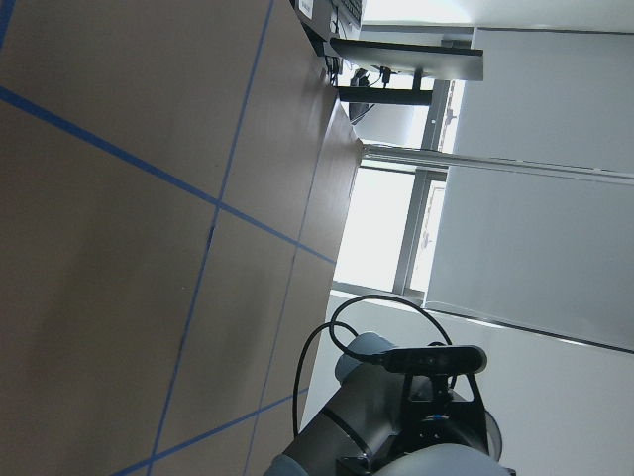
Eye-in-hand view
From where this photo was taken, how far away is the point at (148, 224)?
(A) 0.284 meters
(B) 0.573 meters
(B)
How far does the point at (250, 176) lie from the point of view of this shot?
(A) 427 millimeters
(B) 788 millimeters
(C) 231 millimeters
(B)
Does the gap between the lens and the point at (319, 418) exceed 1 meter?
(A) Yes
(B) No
(B)
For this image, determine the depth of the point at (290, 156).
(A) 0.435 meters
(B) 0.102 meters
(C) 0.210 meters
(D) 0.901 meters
(D)
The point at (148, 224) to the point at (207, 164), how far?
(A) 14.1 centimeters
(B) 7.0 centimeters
(A)
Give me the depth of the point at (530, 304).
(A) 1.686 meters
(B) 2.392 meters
(A)
